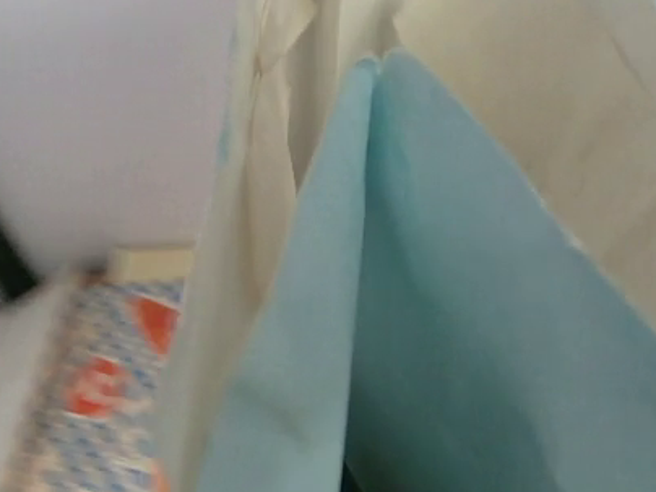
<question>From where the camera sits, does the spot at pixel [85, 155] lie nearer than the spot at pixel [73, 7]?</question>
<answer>No.</answer>
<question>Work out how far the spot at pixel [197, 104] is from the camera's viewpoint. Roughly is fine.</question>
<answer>49 centimetres.</answer>
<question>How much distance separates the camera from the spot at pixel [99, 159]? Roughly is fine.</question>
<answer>54 centimetres.</answer>
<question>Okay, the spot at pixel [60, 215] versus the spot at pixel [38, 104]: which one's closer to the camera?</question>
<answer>The spot at pixel [38, 104].</answer>
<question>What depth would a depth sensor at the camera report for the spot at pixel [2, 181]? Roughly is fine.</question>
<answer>56 centimetres.</answer>
